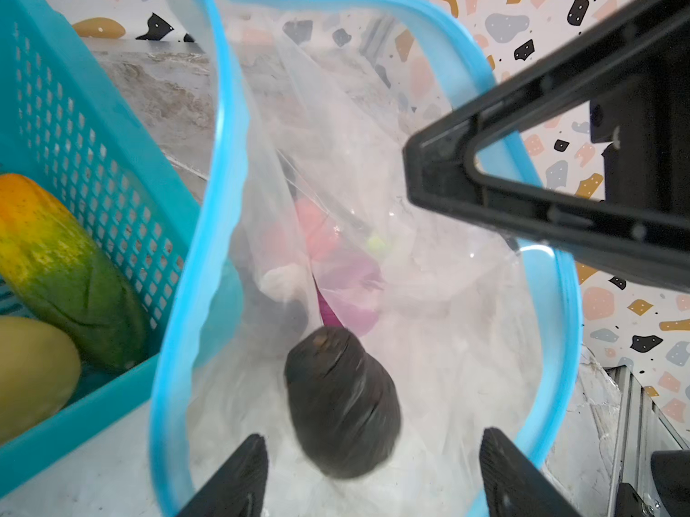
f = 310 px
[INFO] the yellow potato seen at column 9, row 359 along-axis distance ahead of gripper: 5.2 centimetres.
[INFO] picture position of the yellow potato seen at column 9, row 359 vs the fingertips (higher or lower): Higher.
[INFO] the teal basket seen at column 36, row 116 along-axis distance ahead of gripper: 15.7 centimetres.
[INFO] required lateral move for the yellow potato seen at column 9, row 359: Left.
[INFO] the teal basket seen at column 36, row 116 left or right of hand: Left.
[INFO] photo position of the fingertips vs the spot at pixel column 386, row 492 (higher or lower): Higher.
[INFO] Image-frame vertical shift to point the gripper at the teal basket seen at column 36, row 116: Up.
